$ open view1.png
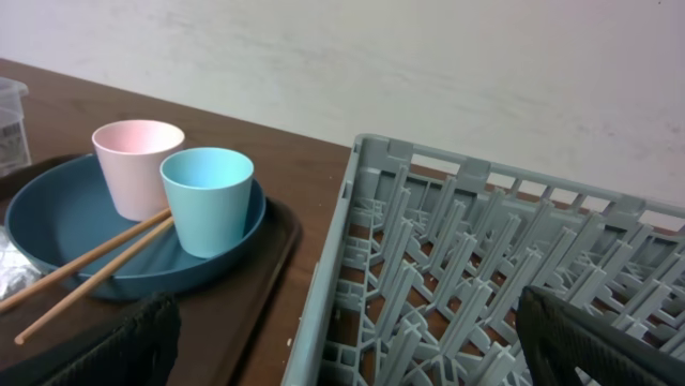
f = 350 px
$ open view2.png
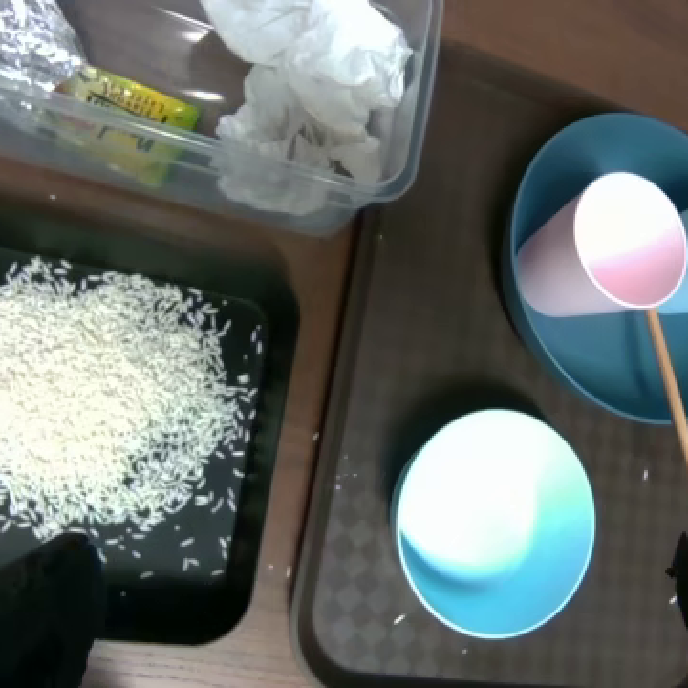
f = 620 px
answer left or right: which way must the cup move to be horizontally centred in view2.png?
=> left
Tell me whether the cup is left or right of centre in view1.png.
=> left
